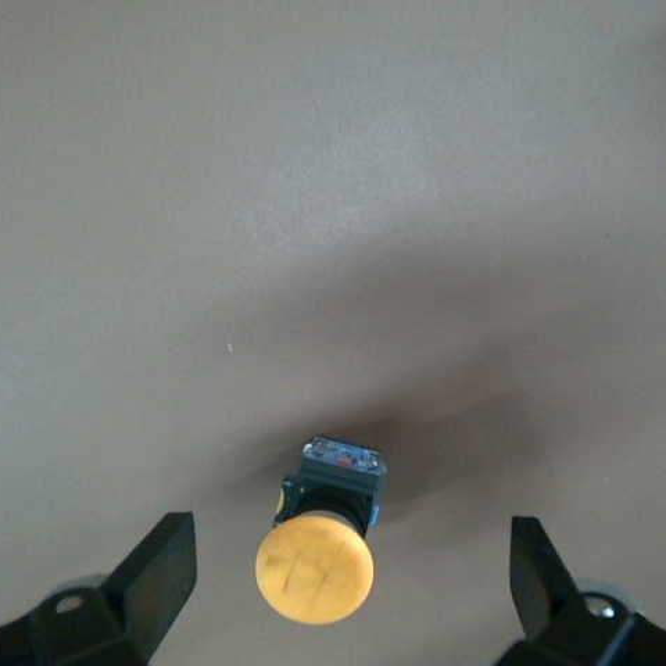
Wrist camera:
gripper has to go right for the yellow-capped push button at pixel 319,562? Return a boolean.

False

